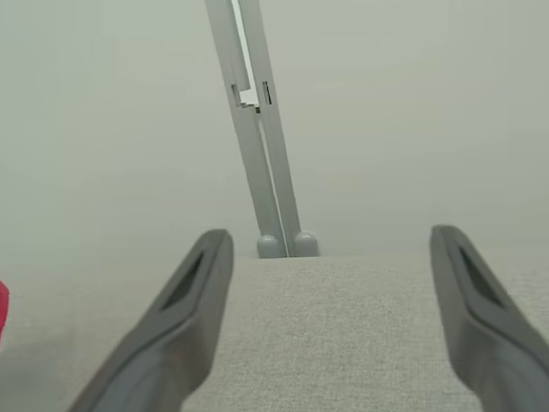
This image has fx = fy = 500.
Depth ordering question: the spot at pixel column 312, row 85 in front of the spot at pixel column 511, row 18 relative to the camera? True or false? false
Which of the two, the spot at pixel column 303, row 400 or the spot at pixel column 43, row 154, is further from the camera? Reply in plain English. The spot at pixel column 43, row 154 sits farther back.
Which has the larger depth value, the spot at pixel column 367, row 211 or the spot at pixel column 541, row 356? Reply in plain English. The spot at pixel column 367, row 211 is farther.
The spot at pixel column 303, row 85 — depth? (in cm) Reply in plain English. Approximately 75.8 centimeters.
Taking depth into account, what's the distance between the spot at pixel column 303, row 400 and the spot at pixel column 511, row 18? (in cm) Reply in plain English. About 59.0 centimeters.
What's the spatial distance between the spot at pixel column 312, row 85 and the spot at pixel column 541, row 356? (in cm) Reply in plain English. About 71.3 centimeters, straight-line.
